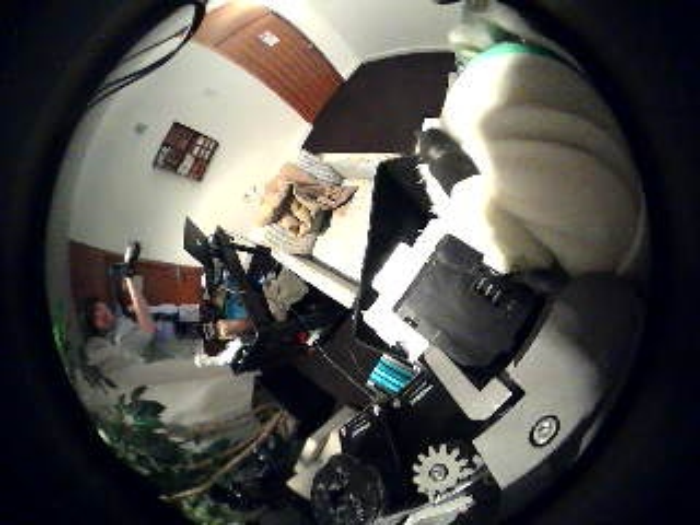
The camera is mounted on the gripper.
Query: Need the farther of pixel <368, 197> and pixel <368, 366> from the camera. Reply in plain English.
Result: Comparing pixel <368, 197> with pixel <368, 366>, the object at greater depth is pixel <368, 366>.
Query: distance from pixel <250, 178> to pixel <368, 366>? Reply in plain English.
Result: Pixel <250, 178> and pixel <368, 366> sit about 2675 mm from each other.
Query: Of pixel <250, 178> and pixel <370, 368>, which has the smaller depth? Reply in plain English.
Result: The nearer to the camera, of pixel <250, 178> and pixel <370, 368>, is pixel <370, 368>.
